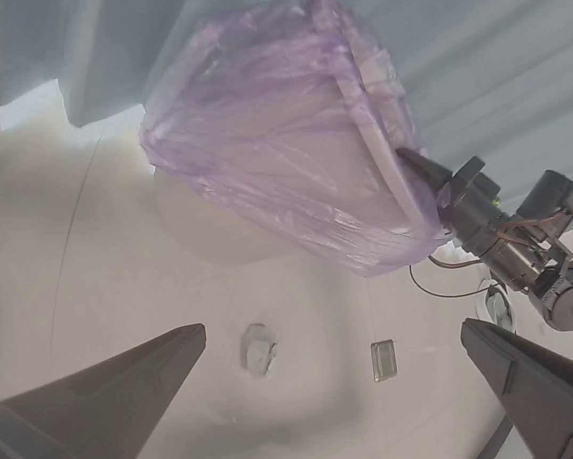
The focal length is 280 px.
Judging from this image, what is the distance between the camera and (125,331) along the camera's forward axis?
44.5cm

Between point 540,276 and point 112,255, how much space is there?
0.620 metres

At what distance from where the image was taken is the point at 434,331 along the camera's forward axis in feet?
3.359

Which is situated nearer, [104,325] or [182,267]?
[104,325]

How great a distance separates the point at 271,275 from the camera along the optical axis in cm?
66.8

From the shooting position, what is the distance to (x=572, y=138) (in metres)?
0.491

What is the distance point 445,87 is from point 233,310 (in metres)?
0.627

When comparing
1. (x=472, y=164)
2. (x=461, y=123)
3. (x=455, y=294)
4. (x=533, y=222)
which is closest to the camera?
(x=533, y=222)

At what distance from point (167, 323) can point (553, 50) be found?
2.870ft

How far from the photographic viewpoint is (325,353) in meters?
0.684

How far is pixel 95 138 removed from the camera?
0.493 meters

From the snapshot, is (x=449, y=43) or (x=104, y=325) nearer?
(x=449, y=43)

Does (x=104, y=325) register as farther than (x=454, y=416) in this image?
No

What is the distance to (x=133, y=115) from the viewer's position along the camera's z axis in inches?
21.62

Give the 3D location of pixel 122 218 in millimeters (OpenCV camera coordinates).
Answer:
(-312, -13, 494)

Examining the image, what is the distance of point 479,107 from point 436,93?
0.298 feet

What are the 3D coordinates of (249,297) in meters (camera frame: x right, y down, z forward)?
(-0.083, 0.150, 0.615)

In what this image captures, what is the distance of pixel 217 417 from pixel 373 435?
0.471 metres

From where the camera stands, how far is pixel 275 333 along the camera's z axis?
62.4cm

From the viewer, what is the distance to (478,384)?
1.134m

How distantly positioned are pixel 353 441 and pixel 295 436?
0.635ft

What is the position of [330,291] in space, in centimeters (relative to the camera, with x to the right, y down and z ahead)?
(12.2, 17.5, 76.6)

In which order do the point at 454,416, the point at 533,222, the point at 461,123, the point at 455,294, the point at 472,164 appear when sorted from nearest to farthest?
the point at 533,222, the point at 472,164, the point at 461,123, the point at 454,416, the point at 455,294
